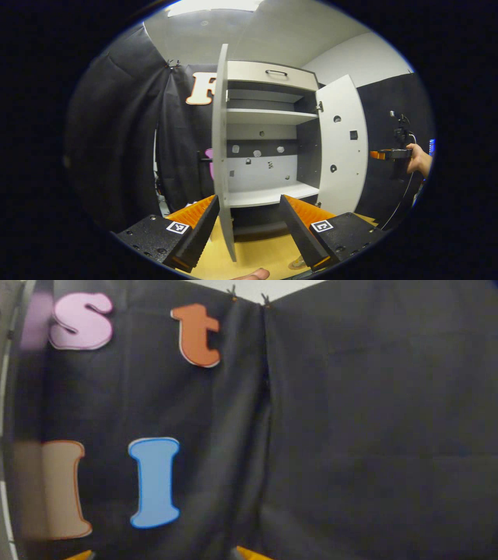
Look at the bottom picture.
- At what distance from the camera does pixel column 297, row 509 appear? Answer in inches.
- 35.1 in
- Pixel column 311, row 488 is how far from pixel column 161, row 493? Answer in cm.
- 51.2 cm
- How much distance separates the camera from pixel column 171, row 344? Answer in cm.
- 82.7 cm
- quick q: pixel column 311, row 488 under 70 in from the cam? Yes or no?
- Yes
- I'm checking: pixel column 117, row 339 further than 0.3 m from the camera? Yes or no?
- Yes
